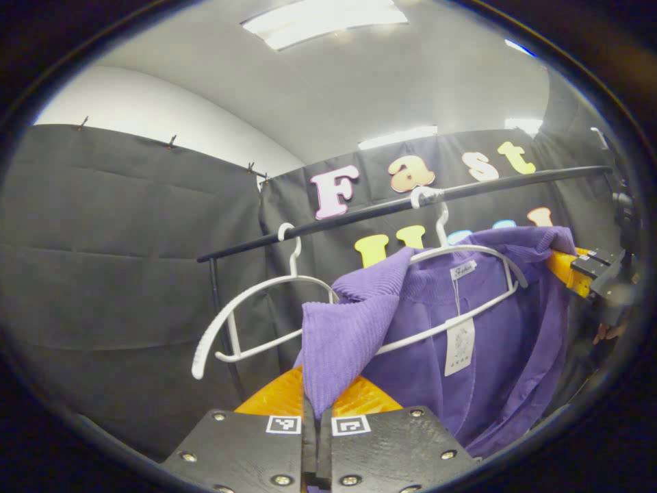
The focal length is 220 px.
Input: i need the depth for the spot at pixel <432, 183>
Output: 38.0 in.
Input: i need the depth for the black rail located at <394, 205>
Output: 11.3 in.
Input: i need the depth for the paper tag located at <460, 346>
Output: 8.3 in.
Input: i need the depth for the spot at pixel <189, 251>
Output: 33.2 in.
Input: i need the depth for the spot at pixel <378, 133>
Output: 99.4 in.
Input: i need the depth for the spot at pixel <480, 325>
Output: 8.9 in.
